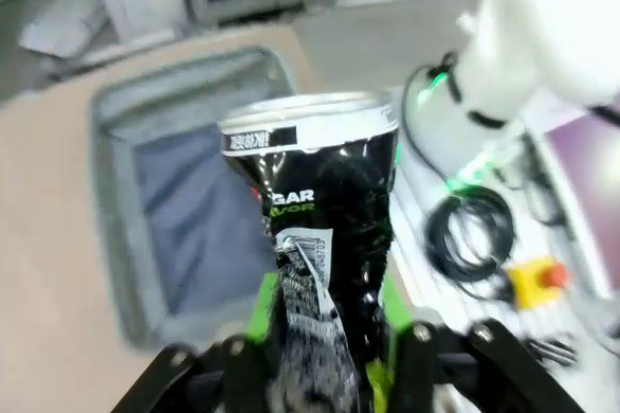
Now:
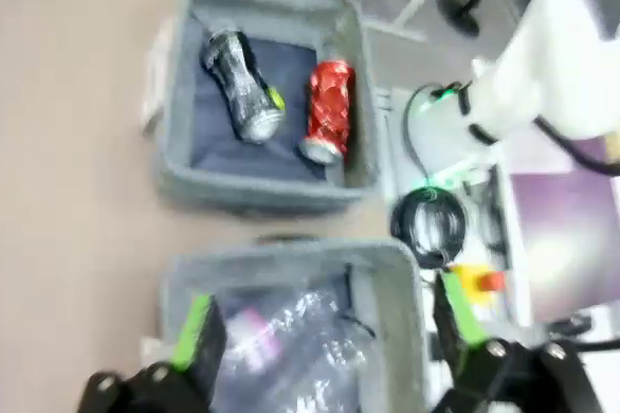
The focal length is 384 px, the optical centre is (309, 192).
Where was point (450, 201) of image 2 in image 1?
[484, 198]
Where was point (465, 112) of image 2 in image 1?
[458, 100]
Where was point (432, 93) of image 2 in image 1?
[428, 74]
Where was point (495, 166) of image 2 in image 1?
[525, 133]
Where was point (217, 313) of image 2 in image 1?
on the gripper
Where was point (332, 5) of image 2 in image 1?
[253, 60]
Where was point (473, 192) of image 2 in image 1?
[508, 174]
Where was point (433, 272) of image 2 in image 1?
[488, 283]
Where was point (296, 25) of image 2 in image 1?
[227, 96]
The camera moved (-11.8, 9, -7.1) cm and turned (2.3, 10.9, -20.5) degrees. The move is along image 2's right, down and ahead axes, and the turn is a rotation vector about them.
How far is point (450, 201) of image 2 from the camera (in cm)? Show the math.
Same point in image 1: (484, 198)
Lens distortion: too large to triangulate
Depth by eye ≈ 68.1 cm
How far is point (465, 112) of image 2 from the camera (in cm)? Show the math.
Same point in image 1: (458, 100)
Lens distortion: too large to triangulate
Depth by eye ≈ 58.5 cm
